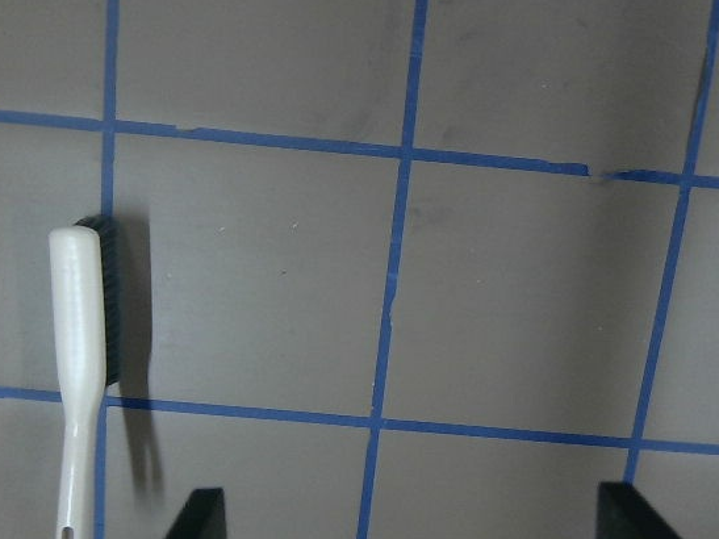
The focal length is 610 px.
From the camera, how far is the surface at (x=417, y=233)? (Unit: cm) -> 51.7
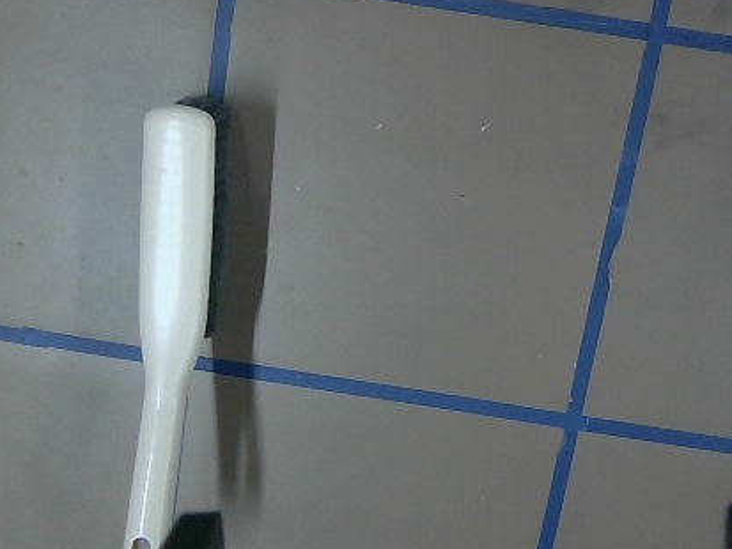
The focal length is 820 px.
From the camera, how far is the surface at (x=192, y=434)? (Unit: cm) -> 53.1
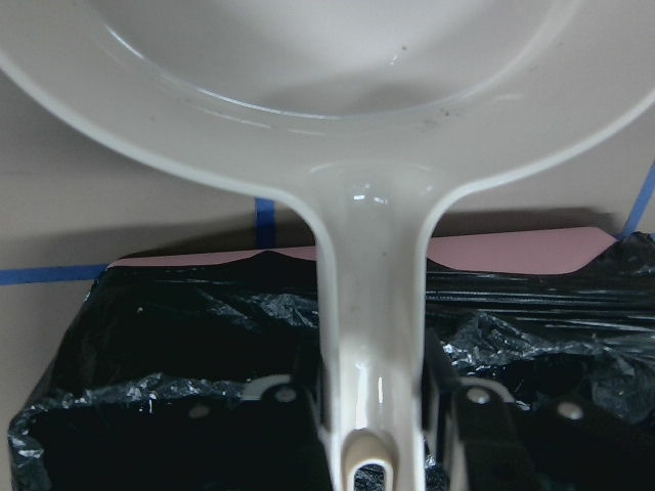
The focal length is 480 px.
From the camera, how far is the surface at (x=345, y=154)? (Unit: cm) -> 15.8
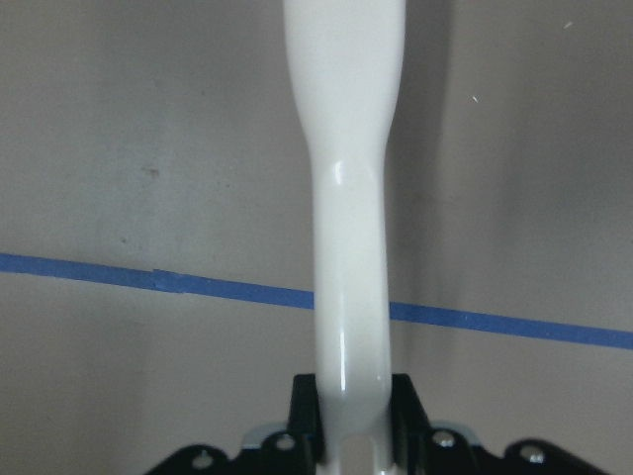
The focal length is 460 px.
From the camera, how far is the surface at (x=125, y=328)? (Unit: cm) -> 25.1
